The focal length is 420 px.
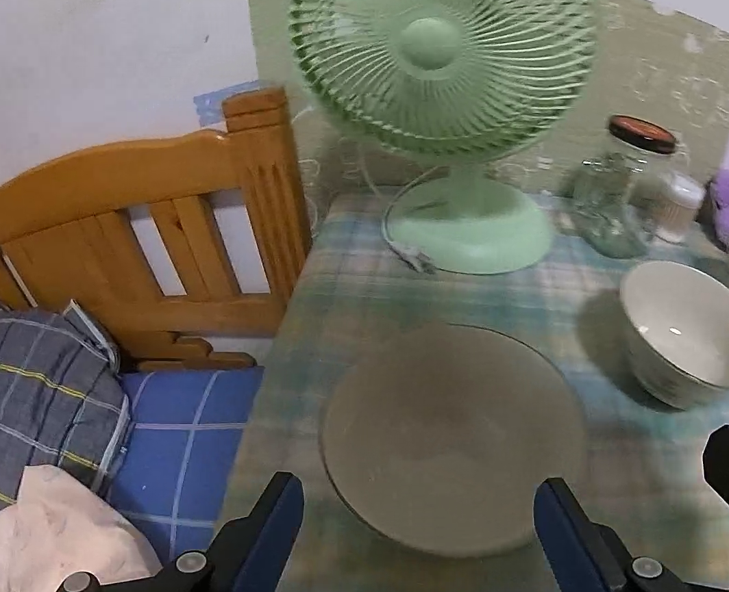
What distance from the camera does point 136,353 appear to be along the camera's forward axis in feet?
2.630

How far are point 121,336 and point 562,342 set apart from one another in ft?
2.658

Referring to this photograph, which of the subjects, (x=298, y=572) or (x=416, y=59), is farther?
(x=416, y=59)

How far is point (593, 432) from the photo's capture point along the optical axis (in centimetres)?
24.1

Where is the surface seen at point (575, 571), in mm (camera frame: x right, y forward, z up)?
(45, 67, -58)

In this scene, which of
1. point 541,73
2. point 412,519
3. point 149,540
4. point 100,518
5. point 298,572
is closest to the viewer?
point 412,519

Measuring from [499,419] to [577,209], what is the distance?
0.284 m

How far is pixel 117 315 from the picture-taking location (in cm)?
73.3

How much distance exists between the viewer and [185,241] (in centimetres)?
59.9

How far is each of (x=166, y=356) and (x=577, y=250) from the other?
76.1 cm

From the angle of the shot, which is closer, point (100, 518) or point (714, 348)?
point (714, 348)

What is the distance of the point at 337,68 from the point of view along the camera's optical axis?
10.13 inches

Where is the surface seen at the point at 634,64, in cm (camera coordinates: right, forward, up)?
(29.2, 36.0, 28.7)

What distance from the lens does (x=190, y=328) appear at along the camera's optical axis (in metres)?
0.730

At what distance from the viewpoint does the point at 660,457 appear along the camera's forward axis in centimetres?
21.8

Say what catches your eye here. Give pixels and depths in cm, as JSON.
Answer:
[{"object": "green fan", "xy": [443, 40], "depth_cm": 21.5}, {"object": "grey plate", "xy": [453, 433], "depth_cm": 20.9}]

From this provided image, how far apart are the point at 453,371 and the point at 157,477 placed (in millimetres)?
552

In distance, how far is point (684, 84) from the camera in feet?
1.150
